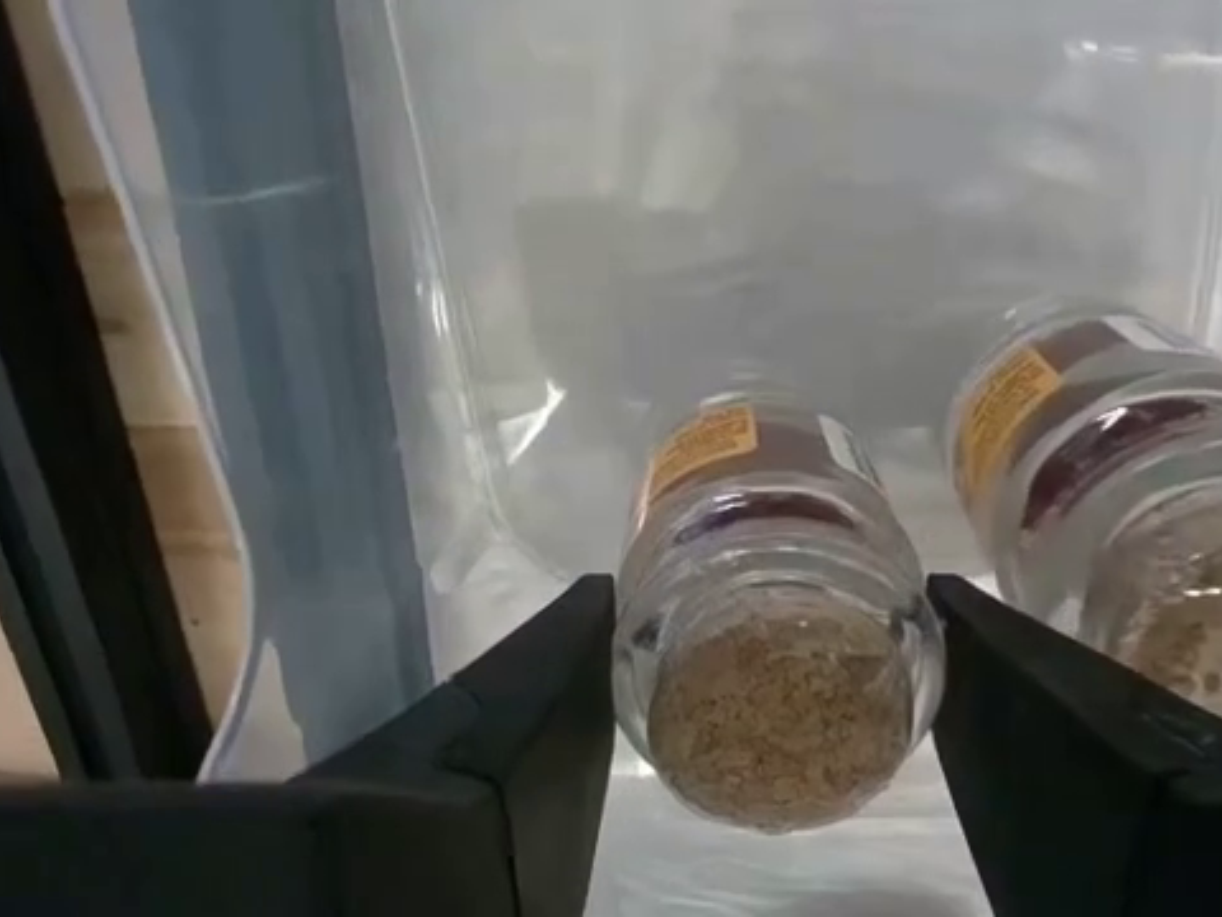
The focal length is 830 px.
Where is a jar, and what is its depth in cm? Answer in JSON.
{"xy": [782, 635], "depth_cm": 7.9}
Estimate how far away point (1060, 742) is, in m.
0.070
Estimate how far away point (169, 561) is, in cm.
17.0
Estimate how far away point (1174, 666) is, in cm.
8.4
